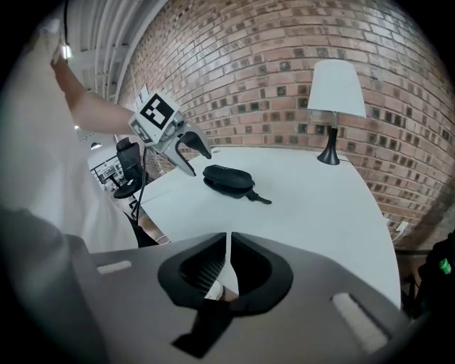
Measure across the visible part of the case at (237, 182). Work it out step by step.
Physical size ~ 7.0 cm
Endpoints: (234, 197), (241, 170)
Size in pixels = sqrt((241 - 234)**2 + (197 - 170)**2) = 28 px
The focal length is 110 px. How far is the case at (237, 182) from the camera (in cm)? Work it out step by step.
Distance from the camera = focal length * physical size / size in pixels = 110 * 7.0 / 28 = 27.5 cm
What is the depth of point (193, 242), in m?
0.08
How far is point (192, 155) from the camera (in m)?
0.98
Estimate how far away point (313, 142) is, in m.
0.42
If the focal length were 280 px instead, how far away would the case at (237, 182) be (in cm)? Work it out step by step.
Distance from the camera = focal length * physical size / size in pixels = 280 * 7.0 / 28 = 70.0 cm
